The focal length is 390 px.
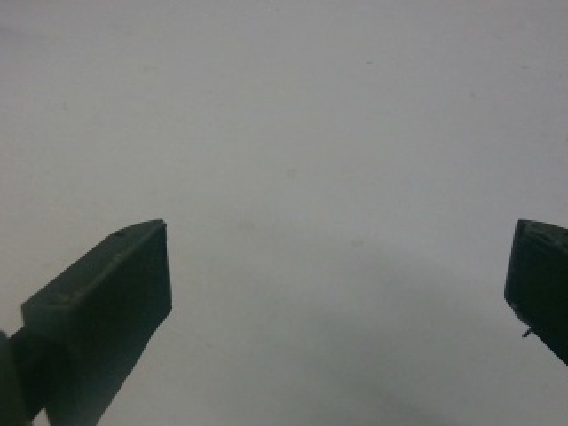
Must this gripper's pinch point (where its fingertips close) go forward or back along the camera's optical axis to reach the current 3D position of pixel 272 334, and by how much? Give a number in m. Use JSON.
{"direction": "forward", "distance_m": 0.060}

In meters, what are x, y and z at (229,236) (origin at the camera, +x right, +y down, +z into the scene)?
(-0.028, 0.012, 0.202)

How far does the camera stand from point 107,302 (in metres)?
0.072

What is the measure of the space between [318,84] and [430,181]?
108mm

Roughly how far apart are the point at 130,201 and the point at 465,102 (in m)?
0.218

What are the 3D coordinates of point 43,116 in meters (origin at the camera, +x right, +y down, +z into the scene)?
(-0.166, -0.067, 0.272)

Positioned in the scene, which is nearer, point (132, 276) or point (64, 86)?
point (132, 276)

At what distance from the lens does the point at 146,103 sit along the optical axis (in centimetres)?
27.1

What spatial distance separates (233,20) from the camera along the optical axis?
1.069 ft

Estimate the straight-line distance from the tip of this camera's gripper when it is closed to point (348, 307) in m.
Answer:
0.075

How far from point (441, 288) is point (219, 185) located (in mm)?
130

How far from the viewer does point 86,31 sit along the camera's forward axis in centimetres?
33.6

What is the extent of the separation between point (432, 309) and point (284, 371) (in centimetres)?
7.1

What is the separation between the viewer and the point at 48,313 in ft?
0.205

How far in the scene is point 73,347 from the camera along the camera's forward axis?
64mm

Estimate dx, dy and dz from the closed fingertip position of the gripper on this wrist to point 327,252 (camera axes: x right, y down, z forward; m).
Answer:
(0.008, 0.014, 0.081)

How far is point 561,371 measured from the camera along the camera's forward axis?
0.498ft

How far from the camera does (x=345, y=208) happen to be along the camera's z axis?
0.677 ft

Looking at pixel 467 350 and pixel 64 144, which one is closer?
pixel 467 350

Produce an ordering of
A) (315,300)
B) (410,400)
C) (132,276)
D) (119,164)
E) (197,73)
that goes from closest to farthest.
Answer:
(132,276) < (410,400) < (315,300) < (119,164) < (197,73)

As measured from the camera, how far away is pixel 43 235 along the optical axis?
8.40 inches

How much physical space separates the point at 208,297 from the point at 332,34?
22.9 centimetres

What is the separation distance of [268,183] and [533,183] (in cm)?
14.7

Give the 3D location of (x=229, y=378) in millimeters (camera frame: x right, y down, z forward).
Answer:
(-22, 70, 163)

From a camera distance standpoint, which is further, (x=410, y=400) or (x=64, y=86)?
(x=64, y=86)

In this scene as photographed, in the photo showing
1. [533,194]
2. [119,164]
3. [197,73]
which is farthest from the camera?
[197,73]

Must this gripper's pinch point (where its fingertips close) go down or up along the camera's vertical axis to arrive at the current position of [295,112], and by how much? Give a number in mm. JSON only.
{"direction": "up", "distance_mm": 72}
